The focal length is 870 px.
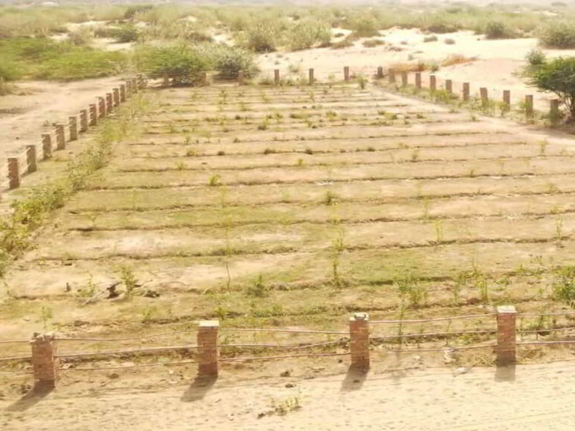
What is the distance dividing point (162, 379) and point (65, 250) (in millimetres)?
4682

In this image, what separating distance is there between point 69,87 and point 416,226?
22.2 meters

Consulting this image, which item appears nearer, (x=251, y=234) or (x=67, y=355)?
(x=67, y=355)

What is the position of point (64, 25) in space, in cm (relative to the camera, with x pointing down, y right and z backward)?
(-1207, -1416, -5471)

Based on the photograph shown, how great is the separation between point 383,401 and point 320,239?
17.4ft

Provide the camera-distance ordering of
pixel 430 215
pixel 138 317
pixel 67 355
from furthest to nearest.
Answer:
pixel 430 215, pixel 138 317, pixel 67 355

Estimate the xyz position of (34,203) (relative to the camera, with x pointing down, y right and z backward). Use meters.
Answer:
(-0.19, -4.12, -14.08)

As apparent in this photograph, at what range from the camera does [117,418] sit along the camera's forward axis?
7787 millimetres

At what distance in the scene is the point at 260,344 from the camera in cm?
907

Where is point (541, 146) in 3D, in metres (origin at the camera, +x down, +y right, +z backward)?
(-1.55, 5.68, -19.40)

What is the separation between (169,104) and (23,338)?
1862 cm

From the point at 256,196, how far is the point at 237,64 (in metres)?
19.5

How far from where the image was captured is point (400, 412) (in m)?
7.81

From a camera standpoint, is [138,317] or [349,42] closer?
[138,317]

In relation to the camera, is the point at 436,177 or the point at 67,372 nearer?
the point at 67,372

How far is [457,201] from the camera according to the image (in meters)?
15.3

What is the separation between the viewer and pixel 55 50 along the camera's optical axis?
41.1 m

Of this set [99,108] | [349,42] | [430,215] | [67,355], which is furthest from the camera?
[349,42]

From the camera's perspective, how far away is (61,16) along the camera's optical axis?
59.7 metres

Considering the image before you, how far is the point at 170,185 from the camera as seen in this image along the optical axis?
1656 cm

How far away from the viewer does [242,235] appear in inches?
527

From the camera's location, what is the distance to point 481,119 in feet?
77.2

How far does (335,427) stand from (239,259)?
4.95 metres
